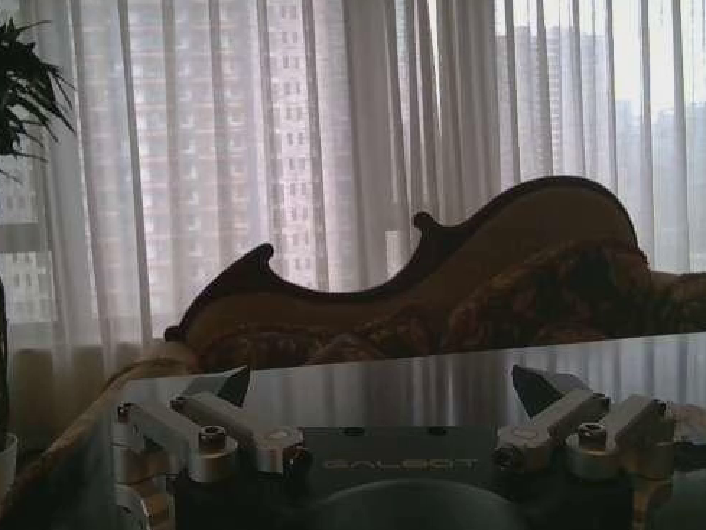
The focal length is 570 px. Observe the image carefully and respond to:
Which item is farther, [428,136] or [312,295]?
[428,136]

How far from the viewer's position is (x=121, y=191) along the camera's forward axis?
7.843 feet

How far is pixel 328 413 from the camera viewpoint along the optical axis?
0.531 meters

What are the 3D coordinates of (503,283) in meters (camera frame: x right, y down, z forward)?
(0.475, 0.058, 1.806)

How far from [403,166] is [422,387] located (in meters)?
2.055

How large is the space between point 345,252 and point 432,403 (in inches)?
79.07

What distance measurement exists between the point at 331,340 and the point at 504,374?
44.10 inches

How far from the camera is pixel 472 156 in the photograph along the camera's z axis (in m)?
2.620

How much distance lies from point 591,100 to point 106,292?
2381 millimetres

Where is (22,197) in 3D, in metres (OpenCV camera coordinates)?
(-1.393, -0.287, 2.373)

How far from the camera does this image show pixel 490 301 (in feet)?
5.812

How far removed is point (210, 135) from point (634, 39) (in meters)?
2.053

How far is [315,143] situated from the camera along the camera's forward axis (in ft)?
8.164

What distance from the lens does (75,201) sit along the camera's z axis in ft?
7.836

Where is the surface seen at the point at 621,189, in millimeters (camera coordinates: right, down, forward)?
(1278, -359, 2687)

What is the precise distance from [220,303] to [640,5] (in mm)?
2415

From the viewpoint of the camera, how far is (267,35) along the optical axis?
95.32 inches

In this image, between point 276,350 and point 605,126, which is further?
point 605,126

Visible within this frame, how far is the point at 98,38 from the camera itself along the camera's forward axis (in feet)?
7.643

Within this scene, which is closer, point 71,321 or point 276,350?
point 276,350

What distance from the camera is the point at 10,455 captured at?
1739 mm
